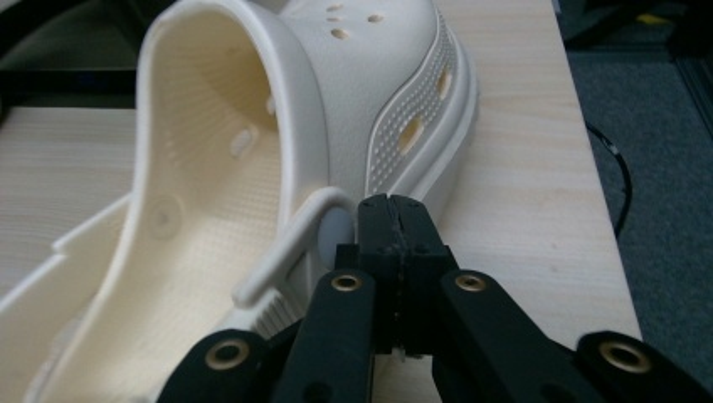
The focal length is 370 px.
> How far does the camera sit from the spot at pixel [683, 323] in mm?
637 millimetres.
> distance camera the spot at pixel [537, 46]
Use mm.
247 millimetres.
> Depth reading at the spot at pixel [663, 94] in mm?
925 millimetres.
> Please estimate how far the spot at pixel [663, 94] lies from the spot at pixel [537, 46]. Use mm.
961 millimetres.
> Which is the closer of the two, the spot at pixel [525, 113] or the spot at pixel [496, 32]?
The spot at pixel [525, 113].
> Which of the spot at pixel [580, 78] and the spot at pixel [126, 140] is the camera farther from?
The spot at pixel [580, 78].
